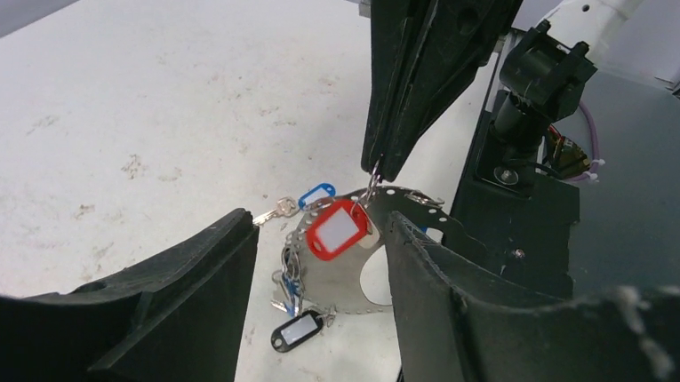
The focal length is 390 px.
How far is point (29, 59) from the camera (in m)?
0.548
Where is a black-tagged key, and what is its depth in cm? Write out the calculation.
Location: (303, 326)
Edges: (272, 346), (321, 316)
Apparent size = sqrt((321 - 272)**2 + (346 - 316)**2) = 57 px
Physical size ~ 4.9 cm
Distance = focal length * physical size / apparent size = 390 * 4.9 / 57 = 33.5 cm
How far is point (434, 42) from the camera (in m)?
0.155
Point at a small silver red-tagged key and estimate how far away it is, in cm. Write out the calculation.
Location: (337, 230)
Edges: (323, 210), (348, 246)
Apparent size = sqrt((348 - 323)**2 + (246 - 210)**2) = 44 px
Physical size ~ 2.1 cm
Distance = focal length * physical size / apparent size = 390 * 2.1 / 44 = 18.6 cm
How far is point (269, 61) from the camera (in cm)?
59.2
